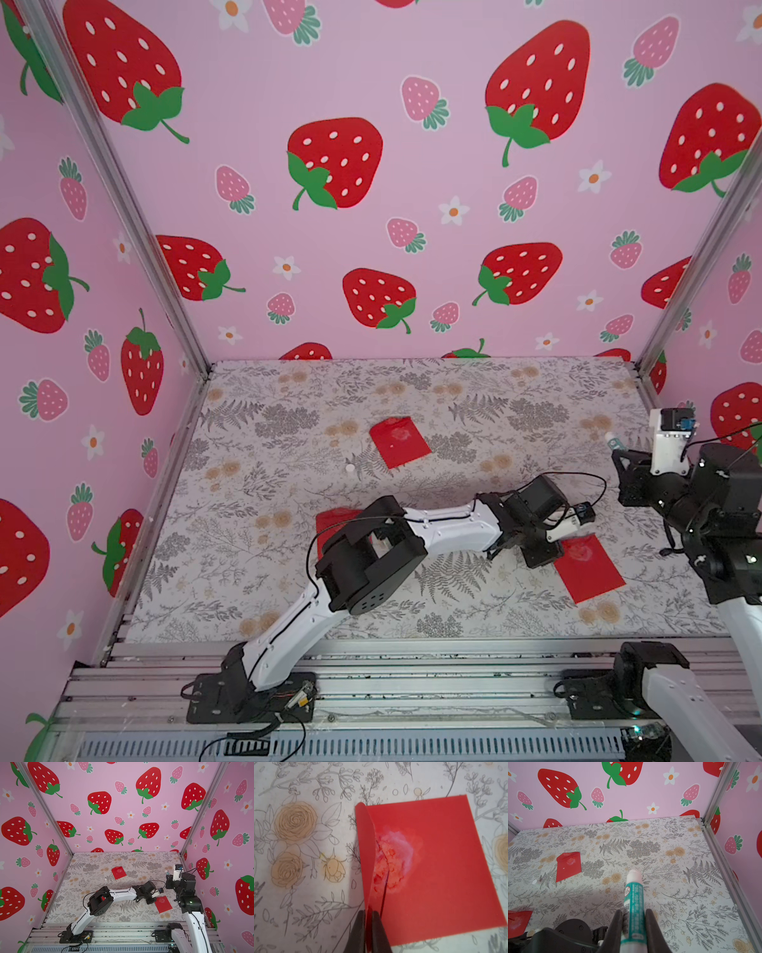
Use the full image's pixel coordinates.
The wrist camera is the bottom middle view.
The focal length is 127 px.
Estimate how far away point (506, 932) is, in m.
0.10
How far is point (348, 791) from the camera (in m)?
0.13
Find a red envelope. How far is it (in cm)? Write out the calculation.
Pixel: (440, 872)
Endpoints: (362, 877), (484, 855)
Size in pixels = √((484 - 362)² + (877 - 855)²) = 124 px
True size ≈ 11.1 cm
Distance = focal length · true size / size in pixels = 127 · 11.1 / 124 = 11.4 cm
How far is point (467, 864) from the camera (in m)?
0.11
